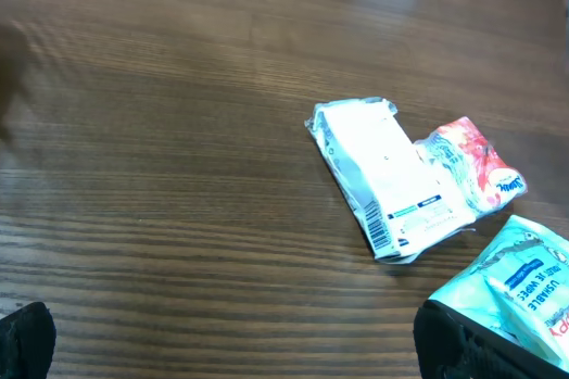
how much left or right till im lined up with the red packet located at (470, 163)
right 17.1 centimeters

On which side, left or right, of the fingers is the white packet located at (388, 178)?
right

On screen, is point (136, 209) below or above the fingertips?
above

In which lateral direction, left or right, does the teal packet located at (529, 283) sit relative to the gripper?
right

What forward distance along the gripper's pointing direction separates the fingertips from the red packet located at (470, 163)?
about 17.0 centimeters

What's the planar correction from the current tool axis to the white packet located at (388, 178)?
right 10.1 centimeters; down 2.1 centimeters

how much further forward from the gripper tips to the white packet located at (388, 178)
about 14.6 centimeters

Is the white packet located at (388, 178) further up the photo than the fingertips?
yes

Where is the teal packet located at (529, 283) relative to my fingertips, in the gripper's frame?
right 16.1 centimeters; down 5.5 centimeters; forward 8.0 centimeters

